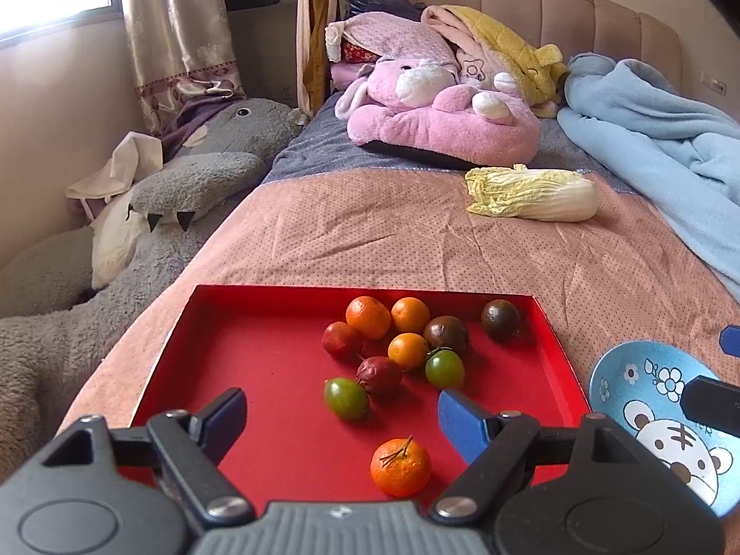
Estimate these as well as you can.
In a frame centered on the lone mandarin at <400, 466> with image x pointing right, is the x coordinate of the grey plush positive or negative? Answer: Negative
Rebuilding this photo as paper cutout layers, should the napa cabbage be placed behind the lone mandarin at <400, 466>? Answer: Yes
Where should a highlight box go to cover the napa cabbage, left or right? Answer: Right
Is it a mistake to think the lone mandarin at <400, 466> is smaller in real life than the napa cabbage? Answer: No
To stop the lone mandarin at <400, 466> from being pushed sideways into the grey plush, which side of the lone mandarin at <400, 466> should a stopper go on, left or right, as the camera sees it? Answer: Left
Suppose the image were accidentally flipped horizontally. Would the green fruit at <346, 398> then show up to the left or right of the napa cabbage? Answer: Right
